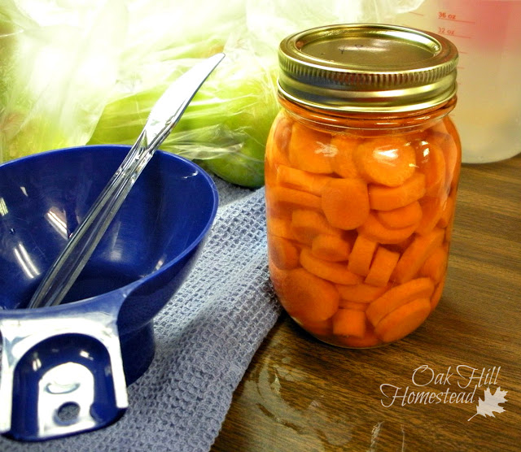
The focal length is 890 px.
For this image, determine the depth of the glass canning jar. Around 359 mm
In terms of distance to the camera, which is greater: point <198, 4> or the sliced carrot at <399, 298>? Point <198, 4>
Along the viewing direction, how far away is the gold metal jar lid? Around 344 mm
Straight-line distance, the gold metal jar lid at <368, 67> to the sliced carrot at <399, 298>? Around 102 mm
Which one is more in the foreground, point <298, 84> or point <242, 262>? Point <298, 84>
